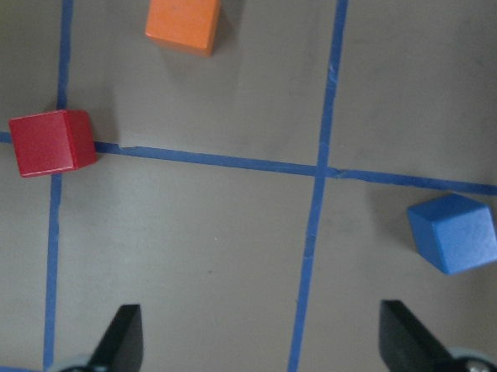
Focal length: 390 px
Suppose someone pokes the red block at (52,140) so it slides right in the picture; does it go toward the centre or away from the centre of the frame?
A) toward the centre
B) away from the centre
A) toward the centre
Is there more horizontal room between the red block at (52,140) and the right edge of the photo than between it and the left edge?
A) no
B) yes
B) yes
